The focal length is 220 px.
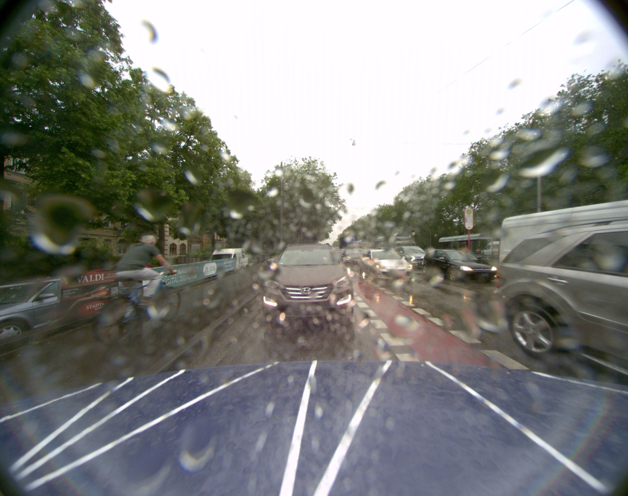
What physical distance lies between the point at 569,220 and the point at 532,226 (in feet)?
2.84

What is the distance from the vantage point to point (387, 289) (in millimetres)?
9131

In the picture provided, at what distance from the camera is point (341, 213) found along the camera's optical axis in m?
49.1

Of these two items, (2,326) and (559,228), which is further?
(559,228)

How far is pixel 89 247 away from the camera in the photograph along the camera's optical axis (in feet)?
60.4

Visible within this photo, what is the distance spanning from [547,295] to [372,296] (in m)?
4.99

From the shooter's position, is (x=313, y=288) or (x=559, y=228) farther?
(x=559, y=228)

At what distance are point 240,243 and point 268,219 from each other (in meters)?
7.98

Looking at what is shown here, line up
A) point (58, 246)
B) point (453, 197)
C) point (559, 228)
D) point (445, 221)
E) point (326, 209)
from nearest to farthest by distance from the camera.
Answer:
point (559, 228) < point (58, 246) < point (453, 197) < point (326, 209) < point (445, 221)

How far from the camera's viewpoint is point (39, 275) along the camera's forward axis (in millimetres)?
15467

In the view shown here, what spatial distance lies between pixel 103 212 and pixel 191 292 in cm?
501

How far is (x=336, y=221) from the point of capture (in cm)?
5294

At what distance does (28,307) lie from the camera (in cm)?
510

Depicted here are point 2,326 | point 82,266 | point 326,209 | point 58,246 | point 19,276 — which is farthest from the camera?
point 326,209

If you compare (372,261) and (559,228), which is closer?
(559,228)

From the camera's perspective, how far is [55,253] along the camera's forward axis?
638 inches

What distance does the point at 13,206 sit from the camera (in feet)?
29.0

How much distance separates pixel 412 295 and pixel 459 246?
30.2 metres

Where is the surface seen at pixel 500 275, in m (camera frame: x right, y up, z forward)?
(2.89, -0.39, 3.43)

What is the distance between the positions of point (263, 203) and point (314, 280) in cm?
3064

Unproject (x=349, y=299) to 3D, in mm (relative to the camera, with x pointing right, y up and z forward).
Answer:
(646, -932, 4175)

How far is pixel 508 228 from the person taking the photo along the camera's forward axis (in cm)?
691

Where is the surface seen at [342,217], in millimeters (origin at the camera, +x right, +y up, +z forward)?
(6082, 7136, 48356)
